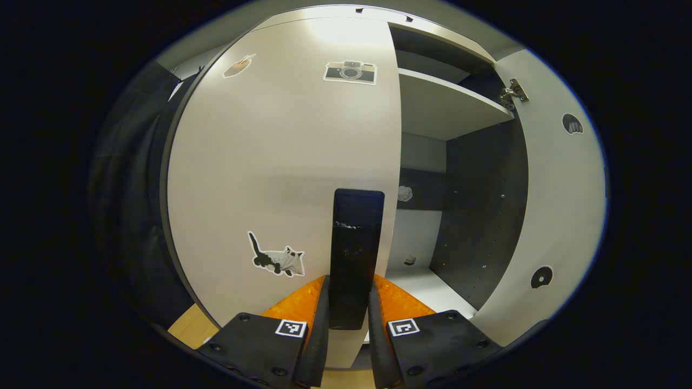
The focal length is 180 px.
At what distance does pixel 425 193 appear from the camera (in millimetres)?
368

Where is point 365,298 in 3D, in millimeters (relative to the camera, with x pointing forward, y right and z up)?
(109, 15, -88)

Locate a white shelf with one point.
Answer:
[446, 102]

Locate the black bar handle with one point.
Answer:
(357, 254)

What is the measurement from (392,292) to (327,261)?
0.061 metres

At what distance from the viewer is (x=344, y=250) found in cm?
10.5

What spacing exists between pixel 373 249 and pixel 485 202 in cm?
26.1

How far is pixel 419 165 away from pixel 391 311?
13.89 inches

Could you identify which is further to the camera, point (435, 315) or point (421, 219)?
point (421, 219)

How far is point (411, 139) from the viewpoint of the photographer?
0.347 m

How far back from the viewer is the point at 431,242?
1.272 ft

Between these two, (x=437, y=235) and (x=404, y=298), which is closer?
(x=404, y=298)

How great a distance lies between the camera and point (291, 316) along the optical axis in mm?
64

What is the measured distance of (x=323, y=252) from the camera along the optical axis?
0.132m

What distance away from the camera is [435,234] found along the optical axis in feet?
1.260

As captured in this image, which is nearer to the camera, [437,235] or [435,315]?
[435,315]

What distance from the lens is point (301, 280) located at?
0.135 metres

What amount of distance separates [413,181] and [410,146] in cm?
9.0

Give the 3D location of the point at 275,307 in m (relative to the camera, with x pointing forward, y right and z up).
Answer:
(0.072, -0.040, -0.072)

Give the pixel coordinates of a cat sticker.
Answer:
(277, 258)
